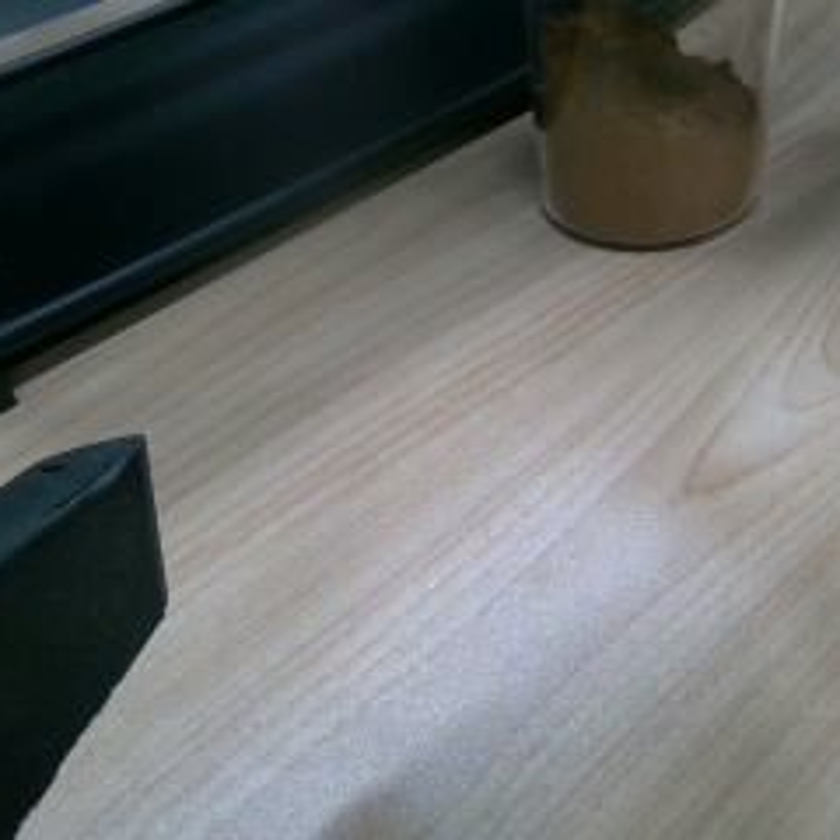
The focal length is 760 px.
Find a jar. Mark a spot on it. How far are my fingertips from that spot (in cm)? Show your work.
Where the fingertips would meet: pixel (511, 472), depth: about 11.4 cm
Jar: pixel (652, 141), depth: about 23.4 cm
Forward = object depth - fingertip depth = 23.4 - 11.4 = 12.0 cm
Right of the fingertips: about 5.4 cm
Down from the fingertips: about -9.4 cm
Distance = sqrt(forward^2 + right^2 + down^2) = sqrt(12.0^2 + 5.4^2 + (-9.4)^2) = 16.2 cm
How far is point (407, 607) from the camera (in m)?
0.180
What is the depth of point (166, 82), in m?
0.380
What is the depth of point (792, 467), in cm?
19.4
